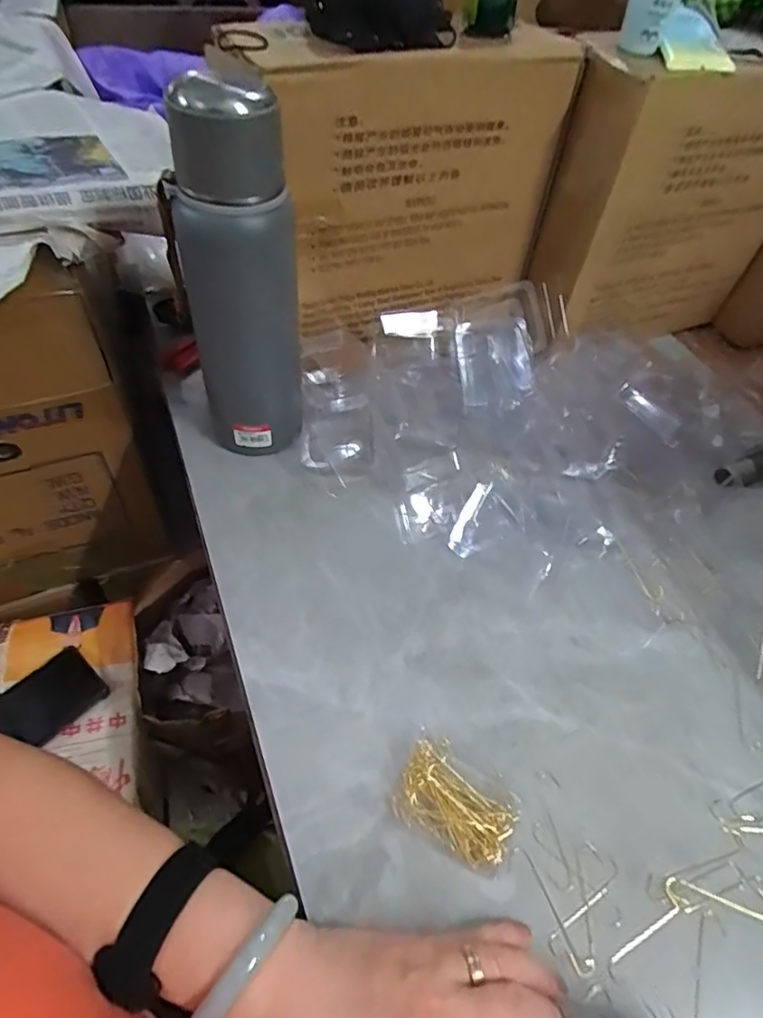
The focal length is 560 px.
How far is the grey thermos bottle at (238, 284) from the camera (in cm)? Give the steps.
Edges: (210, 68), (257, 455)
Physical size ~ 28.9 cm
Size in pixels = sqrt((257 - 210)**2 + (455 - 68)**2) = 390 px
Depth = focal length * physical size / size in pixels = 560 * 28.9 / 390 = 41.5 cm
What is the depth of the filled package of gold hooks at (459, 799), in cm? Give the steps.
Edges: (400, 772), (508, 850)
Physical size ~ 8.2 cm
Size in pixels = sqrt((508 - 400)**2 + (850 - 772)**2) = 133 px
Depth = focal length * physical size / size in pixels = 560 * 8.2 / 133 = 34.5 cm
